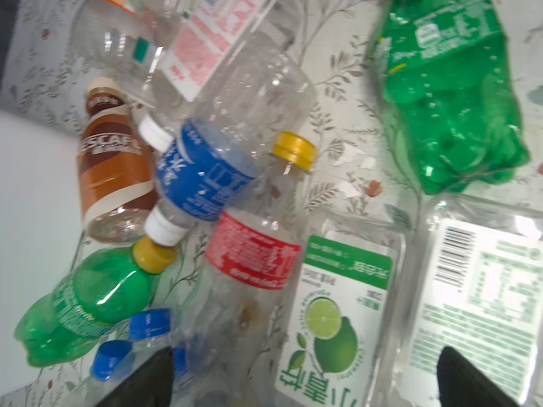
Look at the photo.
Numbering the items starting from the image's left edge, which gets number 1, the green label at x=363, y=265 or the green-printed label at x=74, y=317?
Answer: The green-printed label.
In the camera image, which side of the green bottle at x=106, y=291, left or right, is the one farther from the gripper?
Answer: Left.
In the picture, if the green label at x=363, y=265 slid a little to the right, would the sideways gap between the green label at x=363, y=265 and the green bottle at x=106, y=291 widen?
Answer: Yes.
